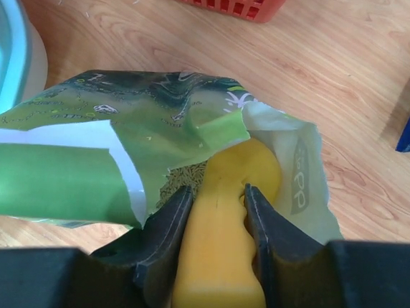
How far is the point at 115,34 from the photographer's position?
0.357 metres

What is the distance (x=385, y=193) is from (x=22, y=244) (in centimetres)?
43.9

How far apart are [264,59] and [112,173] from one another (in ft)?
1.025

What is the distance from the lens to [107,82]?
24.1 centimetres

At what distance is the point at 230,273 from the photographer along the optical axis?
3.05 inches

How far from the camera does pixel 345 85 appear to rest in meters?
0.344

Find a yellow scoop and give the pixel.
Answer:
(234,166)

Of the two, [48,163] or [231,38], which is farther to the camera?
[231,38]

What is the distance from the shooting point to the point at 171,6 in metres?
0.351

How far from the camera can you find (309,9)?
1.122ft

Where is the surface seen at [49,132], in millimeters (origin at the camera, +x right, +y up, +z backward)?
(-37, 5, -75)

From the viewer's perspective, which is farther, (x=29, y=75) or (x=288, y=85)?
(x=288, y=85)

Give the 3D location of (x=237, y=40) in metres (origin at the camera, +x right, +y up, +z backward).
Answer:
(0.037, 0.129, -0.349)

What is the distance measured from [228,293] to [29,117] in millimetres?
145

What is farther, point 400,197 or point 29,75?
point 400,197

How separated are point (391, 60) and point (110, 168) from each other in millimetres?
372

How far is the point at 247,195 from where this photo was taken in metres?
0.129

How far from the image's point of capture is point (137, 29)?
35.5 cm
